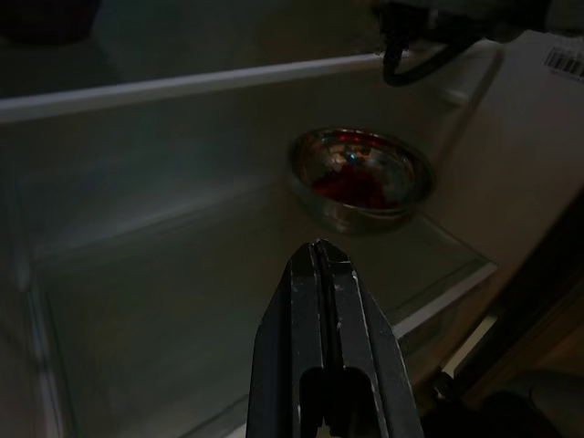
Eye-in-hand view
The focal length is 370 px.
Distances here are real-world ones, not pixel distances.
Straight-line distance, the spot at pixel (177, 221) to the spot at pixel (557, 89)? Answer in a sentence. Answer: As the crow flies, the spot at pixel (177, 221) to the spot at pixel (557, 89) is 415 mm.
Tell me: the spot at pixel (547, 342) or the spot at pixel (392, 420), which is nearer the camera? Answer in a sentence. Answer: Looking at the spot at pixel (547, 342) and the spot at pixel (392, 420), what sits nearer the lens is the spot at pixel (392, 420).
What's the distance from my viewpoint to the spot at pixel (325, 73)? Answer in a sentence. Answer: The scene depth at the spot at pixel (325, 73) is 274 mm.
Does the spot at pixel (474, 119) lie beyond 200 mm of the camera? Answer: yes
